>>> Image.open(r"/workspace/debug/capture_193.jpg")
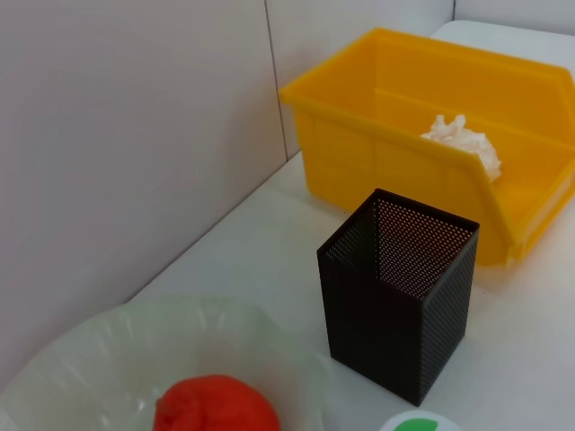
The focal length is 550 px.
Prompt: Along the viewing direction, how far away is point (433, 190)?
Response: Roughly 41.2 cm.

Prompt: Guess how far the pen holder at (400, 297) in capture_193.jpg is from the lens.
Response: It's 30.0 cm away.

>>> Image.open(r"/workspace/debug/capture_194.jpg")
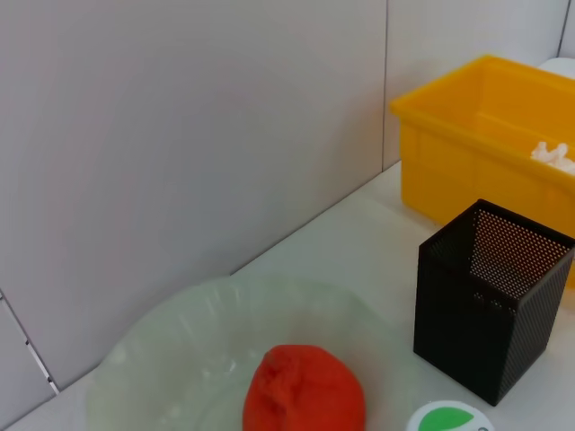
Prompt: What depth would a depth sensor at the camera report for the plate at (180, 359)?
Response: Roughly 41.5 cm from the viewpoint.

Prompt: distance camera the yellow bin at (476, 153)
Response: Looks like 45.2 cm.

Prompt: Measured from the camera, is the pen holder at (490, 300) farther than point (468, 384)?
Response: Nope.

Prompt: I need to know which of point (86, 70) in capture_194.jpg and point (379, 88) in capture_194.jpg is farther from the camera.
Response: That would be point (379, 88) in capture_194.jpg.

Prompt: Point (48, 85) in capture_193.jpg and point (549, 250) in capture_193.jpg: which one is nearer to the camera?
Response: Point (48, 85) in capture_193.jpg is closer.

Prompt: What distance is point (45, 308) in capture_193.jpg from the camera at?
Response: It's about 40.4 cm away.

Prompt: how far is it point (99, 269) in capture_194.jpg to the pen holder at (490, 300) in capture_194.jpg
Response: Roughly 27.5 cm in a straight line.

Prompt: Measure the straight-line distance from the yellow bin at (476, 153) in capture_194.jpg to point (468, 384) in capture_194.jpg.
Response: About 18.4 cm.

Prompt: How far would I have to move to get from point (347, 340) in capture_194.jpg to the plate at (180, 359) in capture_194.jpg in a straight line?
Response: Straight line: 12.6 cm.

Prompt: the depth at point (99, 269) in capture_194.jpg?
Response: It's about 41.4 cm away.

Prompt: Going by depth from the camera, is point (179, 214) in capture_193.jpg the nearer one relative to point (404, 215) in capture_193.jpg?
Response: Nope.

